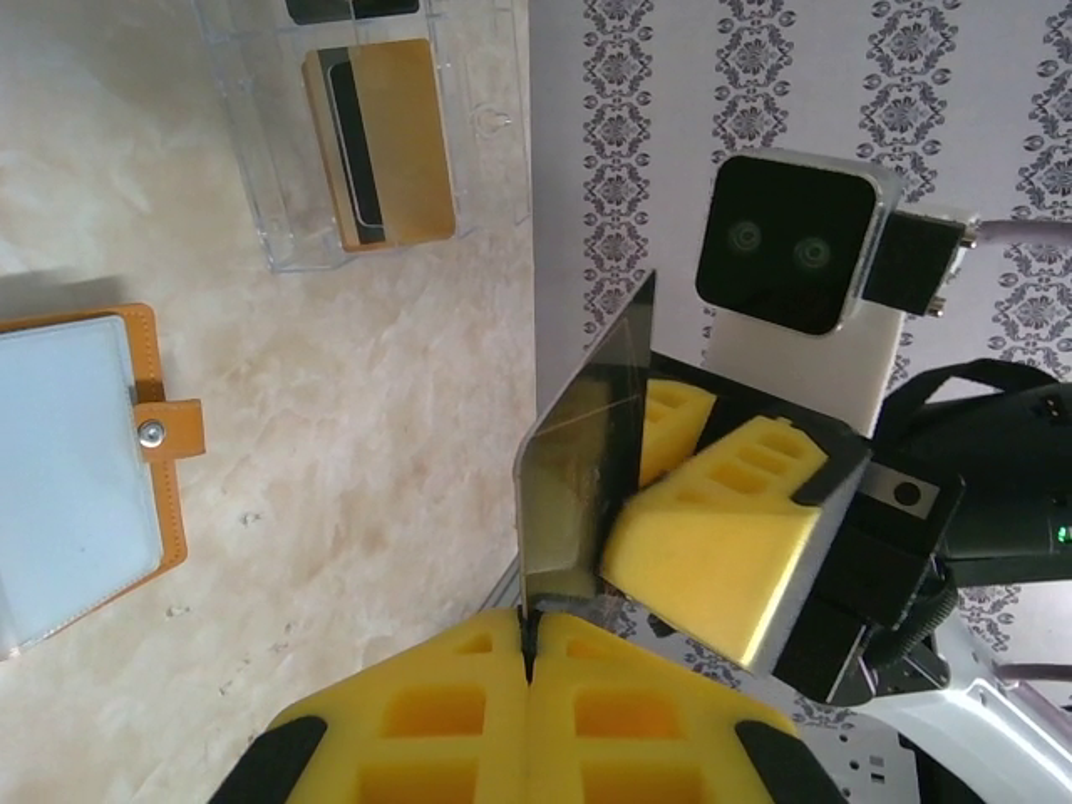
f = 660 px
### distance from camera to the dark credit card located at (x=587, y=469)?
a. 102 millimetres
b. 207 millimetres
c. 50 millimetres
a.

### Please work out how wide the yellow-orange card located at (x=402, y=144) is.
a. 17 millimetres
b. 56 millimetres
c. 25 millimetres
d. 37 millimetres
b.

### Compare the orange card holder located at (x=170, y=513) with the yellow-orange card located at (x=402, y=144): which one is closer to the camera?
a. the orange card holder
b. the yellow-orange card
a.

